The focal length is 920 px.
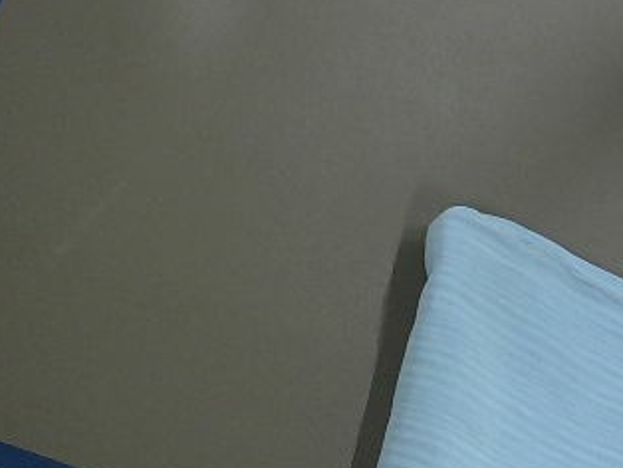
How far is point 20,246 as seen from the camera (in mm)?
350

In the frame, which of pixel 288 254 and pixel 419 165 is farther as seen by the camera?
pixel 419 165

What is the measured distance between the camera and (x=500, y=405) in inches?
16.43

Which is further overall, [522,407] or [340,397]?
[522,407]

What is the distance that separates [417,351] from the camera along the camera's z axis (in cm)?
40.7

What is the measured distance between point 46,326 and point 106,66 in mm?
113

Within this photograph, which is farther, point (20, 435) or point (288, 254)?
point (288, 254)

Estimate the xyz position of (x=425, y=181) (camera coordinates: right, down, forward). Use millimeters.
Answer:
(53, -25, 435)

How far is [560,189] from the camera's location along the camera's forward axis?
1.531ft

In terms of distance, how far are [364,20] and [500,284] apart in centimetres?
14.1

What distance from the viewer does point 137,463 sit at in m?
0.346

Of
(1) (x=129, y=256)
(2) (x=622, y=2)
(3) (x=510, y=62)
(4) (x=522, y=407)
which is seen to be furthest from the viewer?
(2) (x=622, y=2)

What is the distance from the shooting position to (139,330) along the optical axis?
0.360 metres

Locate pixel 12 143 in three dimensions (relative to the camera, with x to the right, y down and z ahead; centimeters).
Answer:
(-11.7, -3.6, 35.9)

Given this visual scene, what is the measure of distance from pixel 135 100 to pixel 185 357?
0.110 m

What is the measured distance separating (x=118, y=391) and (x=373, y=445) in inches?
4.40

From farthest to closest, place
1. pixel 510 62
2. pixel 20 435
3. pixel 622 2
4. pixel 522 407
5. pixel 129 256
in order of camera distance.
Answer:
pixel 622 2 → pixel 510 62 → pixel 522 407 → pixel 129 256 → pixel 20 435

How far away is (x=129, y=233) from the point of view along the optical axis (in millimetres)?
369

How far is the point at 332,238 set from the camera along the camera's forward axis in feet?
1.334

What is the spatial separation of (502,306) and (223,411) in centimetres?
14.6

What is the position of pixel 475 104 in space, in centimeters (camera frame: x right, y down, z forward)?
(8.0, -6.4, 45.9)

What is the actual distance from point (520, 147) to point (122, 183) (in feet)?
0.667

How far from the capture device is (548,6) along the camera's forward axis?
496mm
